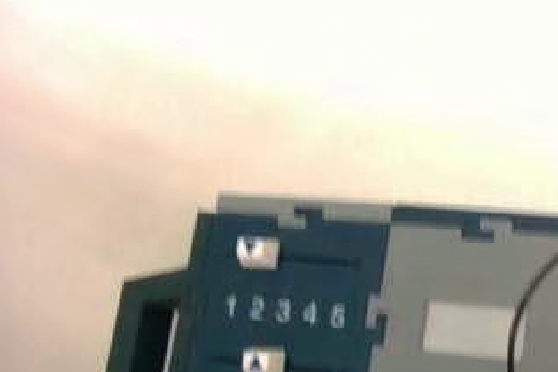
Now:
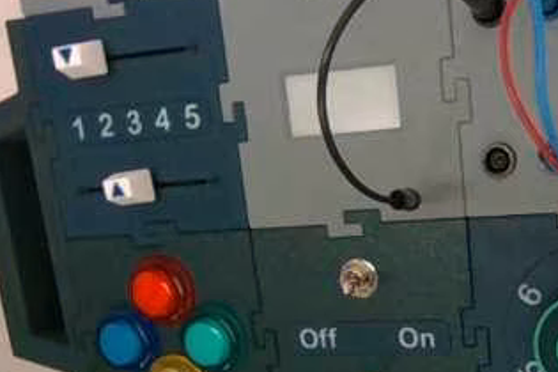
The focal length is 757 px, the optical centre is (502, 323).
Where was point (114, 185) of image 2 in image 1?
[253, 358]
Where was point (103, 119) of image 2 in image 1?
[256, 304]
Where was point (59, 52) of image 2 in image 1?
[245, 244]
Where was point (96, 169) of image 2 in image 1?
[236, 343]
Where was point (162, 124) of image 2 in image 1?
[308, 319]
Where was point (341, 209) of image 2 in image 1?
out of view
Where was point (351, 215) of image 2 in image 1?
out of view
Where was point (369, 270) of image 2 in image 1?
out of view
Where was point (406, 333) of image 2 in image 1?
out of view
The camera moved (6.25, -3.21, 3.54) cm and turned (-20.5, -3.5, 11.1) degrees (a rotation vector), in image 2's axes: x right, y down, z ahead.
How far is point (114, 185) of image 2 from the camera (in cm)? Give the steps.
Match in image 1: (253, 358)
Lens distortion: small
Without the rotation = (253, 358) rotated by (20.5, 3.5, -11.1) degrees = (280, 128)
Shift in x = 280 - 114 = 166 px
Pixels from centre = 280 - 502 = -222 px
Depth = (focal length × move right - pixels from centre × move ahead) / shift = (757 × 6.25 - (-222) × 3.54) / 166 = (4731.25 - (-785.88)) / 166 = 5517.13 / 166 = 33.2 cm
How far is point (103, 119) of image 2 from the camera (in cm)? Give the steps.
Match in image 1: (256, 304)
Lens distortion: small
Without the rotation = (256, 304) rotated by (20.5, 3.5, -11.1) degrees = (266, 71)
Shift in x = 266 - 103 = 163 px
Pixels from centre = 266 - 502 = -236 px
Depth = (focal length × move right - pixels from centre × move ahead) / shift = (757 × 6.25 - (-236) × 3.54) / 163 = (4731.25 - (-835.44)) / 163 = 5566.69 / 163 = 34.2 cm
